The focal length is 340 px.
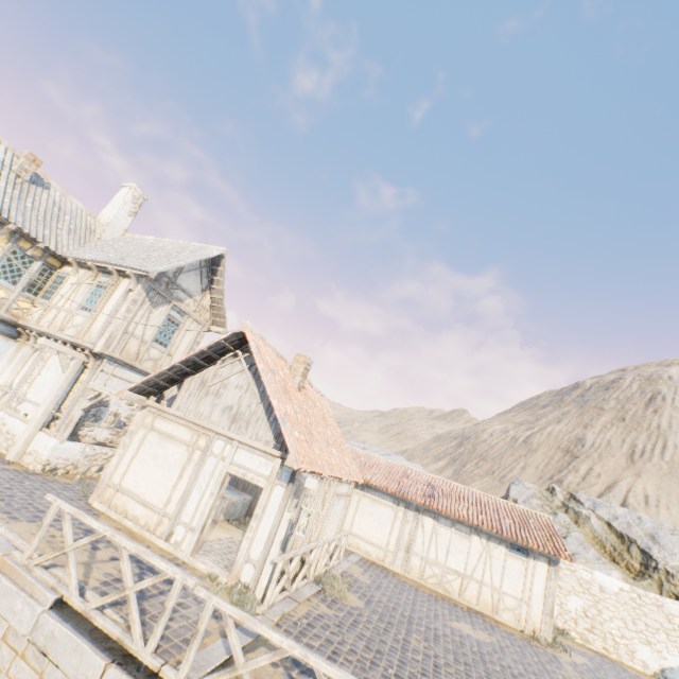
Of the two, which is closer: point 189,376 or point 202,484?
point 202,484

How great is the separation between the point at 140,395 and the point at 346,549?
11.5 meters

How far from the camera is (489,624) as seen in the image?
1248cm

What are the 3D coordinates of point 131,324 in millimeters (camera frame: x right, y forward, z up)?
(-7585, 12352, 560)

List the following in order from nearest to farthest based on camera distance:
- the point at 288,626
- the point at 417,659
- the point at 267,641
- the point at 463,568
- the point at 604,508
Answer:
the point at 267,641 → the point at 288,626 → the point at 417,659 → the point at 463,568 → the point at 604,508

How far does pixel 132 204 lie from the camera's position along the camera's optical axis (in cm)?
1717

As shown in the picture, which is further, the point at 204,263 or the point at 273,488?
the point at 204,263

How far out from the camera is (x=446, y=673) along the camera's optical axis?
766cm

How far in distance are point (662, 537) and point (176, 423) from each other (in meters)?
25.9

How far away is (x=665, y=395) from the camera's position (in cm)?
5584

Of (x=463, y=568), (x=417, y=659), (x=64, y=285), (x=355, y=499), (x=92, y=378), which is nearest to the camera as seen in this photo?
(x=417, y=659)

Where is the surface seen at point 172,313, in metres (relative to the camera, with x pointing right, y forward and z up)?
(-6.85, 13.92, 1.07)

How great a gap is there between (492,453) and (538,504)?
3809 centimetres

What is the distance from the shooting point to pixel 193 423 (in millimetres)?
9812

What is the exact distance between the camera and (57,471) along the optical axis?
10.8 meters

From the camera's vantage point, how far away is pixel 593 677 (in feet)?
36.2

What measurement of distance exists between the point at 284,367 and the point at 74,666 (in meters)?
8.01

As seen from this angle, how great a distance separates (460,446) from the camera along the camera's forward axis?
67500mm

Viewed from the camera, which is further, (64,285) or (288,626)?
(64,285)

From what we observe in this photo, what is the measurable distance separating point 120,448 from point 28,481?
2.40 m

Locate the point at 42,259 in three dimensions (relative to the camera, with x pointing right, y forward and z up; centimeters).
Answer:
(-1163, 1331, 314)

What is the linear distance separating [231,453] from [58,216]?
13.2m

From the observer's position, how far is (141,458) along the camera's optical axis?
386 inches
